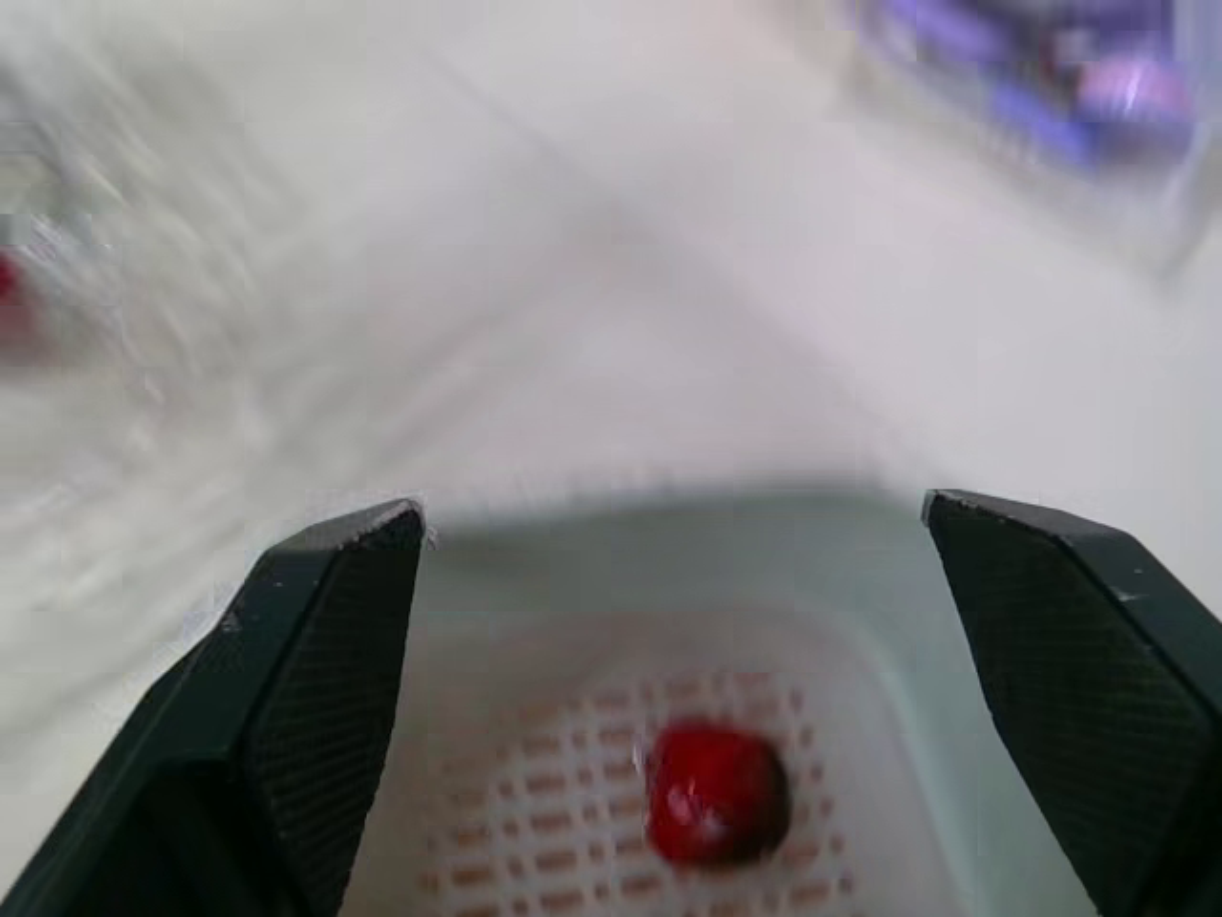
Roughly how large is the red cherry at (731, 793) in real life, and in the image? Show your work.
True size ≈ 3.2 cm
Endpoints: (650, 793), (787, 793)
Size in pixels = 787 - 650 = 137 px
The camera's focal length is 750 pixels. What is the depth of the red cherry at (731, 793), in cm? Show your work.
Depth = focal length × true size / size in pixels = 750 × 3.2 / 137 = 17.5 cm
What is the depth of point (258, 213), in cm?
25.5
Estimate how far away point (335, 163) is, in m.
0.271
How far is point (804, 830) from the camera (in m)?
0.174
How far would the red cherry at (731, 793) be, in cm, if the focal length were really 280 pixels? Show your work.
Depth = focal length × true size / size in pixels = 280 × 3.2 / 137 = 6.5 cm
